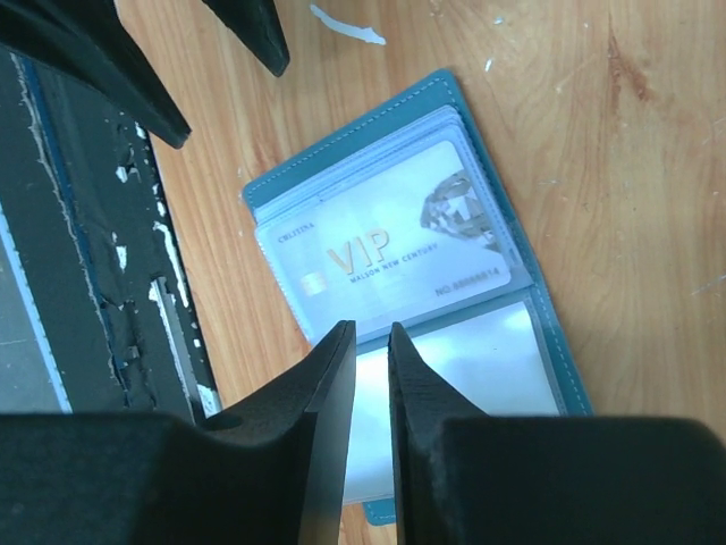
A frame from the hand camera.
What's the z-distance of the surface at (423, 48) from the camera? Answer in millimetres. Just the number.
173
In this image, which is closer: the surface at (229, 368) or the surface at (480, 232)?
surface at (480, 232)
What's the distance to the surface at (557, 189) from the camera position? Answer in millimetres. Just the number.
166
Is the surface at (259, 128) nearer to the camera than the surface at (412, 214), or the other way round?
surface at (412, 214)
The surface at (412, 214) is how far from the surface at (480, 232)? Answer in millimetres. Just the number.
25
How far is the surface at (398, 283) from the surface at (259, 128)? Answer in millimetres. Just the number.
91
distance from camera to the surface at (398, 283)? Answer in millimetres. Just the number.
184
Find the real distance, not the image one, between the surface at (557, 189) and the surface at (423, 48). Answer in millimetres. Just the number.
69
